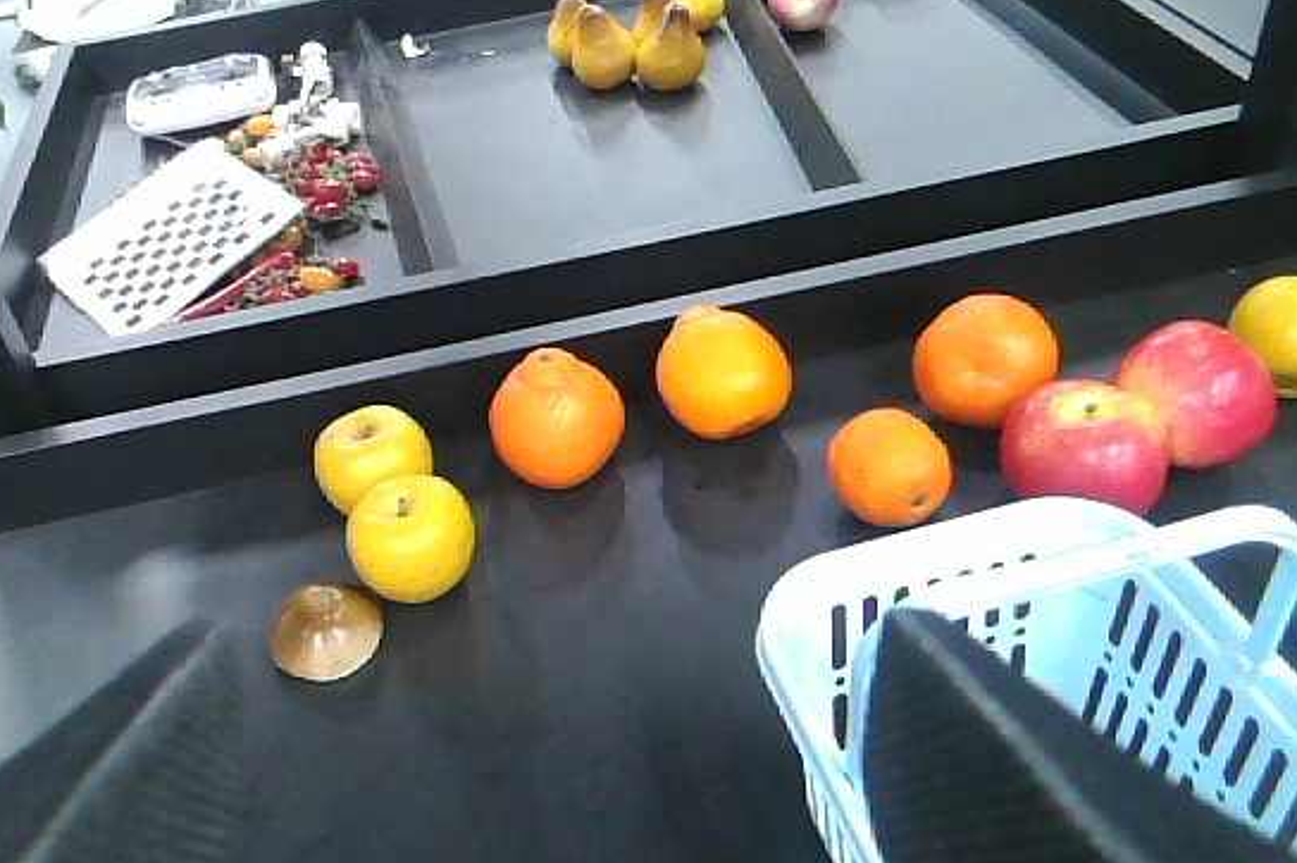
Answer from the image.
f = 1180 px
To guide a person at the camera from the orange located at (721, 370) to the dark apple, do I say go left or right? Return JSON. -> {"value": "right"}
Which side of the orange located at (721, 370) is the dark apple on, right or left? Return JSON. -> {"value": "right"}
